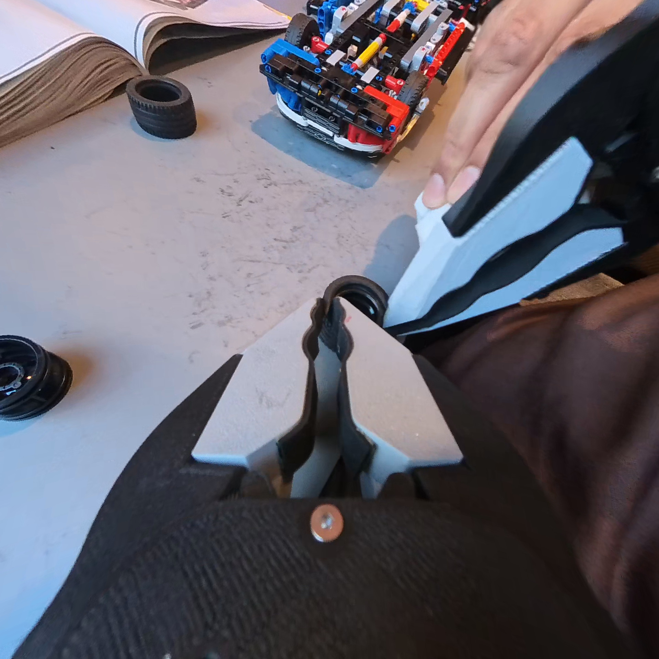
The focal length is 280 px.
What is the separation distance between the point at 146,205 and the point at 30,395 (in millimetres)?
129

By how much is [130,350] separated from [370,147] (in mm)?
230

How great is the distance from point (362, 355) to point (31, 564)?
0.460 ft

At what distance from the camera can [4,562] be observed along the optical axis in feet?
0.321

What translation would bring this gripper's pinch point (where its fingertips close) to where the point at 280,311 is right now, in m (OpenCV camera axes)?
(-0.029, 0.004, 0.015)

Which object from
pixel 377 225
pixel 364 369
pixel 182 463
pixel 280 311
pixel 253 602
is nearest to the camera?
pixel 253 602

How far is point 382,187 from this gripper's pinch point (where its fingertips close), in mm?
151

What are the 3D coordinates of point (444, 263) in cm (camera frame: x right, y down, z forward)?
(4.7, -2.7, 11.3)

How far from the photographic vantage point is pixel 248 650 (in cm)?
3.7

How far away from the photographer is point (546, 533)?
5.2cm

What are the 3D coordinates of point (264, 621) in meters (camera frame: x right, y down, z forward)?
(-0.009, 0.042, 0.039)

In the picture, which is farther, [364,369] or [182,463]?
[364,369]

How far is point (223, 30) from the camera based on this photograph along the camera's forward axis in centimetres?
28.2

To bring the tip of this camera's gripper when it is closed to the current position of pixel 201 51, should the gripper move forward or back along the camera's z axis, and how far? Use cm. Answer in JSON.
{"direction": "forward", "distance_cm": 13.1}

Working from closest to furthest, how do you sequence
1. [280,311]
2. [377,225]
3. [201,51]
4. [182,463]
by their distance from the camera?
[182,463] → [280,311] → [377,225] → [201,51]

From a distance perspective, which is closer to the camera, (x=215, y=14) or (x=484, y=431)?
(x=484, y=431)

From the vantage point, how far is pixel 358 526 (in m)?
0.049

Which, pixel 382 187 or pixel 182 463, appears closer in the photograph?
pixel 182 463

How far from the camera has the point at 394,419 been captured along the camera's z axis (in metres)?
0.073

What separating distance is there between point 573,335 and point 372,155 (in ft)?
0.691

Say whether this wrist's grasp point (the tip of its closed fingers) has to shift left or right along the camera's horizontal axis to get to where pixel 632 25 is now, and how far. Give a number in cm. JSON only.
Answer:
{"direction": "right", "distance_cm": 7.1}

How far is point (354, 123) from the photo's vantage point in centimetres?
20.9

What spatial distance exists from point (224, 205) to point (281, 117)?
0.132 meters

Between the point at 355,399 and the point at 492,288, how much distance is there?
0.298ft

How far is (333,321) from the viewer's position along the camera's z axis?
0.446 feet

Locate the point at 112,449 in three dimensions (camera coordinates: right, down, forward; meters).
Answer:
(-0.094, 0.052, 0.119)

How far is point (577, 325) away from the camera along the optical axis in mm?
137
